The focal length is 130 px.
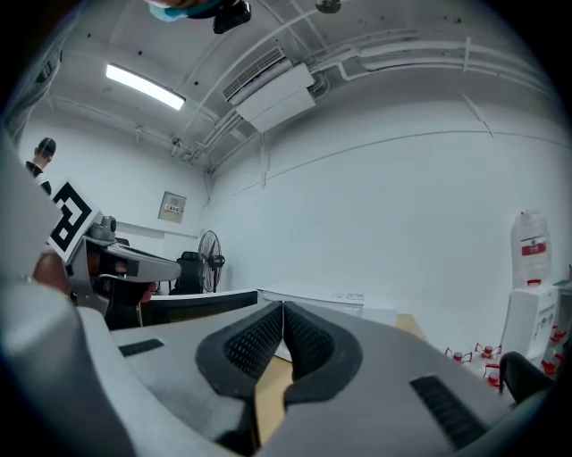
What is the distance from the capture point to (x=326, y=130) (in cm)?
123.3

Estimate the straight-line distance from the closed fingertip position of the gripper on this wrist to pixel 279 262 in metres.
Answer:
1.174

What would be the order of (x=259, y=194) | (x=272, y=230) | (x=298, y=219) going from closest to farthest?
1. (x=298, y=219)
2. (x=272, y=230)
3. (x=259, y=194)

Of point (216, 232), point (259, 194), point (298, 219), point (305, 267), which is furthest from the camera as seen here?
point (216, 232)

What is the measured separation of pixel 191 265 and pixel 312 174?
2240mm

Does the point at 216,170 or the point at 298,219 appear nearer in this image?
the point at 298,219

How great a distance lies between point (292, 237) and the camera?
1.226 metres

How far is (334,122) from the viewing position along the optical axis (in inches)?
47.13

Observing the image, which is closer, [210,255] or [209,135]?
[210,255]

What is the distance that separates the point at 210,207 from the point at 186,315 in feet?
8.288

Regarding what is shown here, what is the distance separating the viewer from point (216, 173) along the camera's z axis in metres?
2.564

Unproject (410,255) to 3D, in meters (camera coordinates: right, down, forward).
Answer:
(0.802, 0.150, 0.682)

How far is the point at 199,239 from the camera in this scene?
2.277 m

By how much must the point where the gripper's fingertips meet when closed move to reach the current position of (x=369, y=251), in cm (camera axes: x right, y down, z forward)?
(58.6, 7.8, 74.0)

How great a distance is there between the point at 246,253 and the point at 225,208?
3.029 feet

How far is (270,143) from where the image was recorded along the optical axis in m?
1.736

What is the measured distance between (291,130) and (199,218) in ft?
7.242

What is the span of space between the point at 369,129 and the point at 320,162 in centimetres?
57.8

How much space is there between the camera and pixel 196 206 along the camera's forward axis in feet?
7.585

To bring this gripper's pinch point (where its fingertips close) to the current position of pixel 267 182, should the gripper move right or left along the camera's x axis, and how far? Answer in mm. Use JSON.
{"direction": "left", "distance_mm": 216}

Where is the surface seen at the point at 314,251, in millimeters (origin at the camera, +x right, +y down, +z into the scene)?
(230, 155, 1085)

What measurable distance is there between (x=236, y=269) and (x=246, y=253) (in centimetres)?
26.1

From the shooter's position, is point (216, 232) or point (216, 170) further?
point (216, 170)

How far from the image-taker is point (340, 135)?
113.4 centimetres

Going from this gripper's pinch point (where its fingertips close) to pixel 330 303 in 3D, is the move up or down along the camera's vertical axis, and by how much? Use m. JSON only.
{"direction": "down", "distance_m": 0.134}

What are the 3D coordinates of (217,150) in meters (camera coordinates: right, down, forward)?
(-1.256, -1.511, 2.106)

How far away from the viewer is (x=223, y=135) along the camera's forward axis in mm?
1781
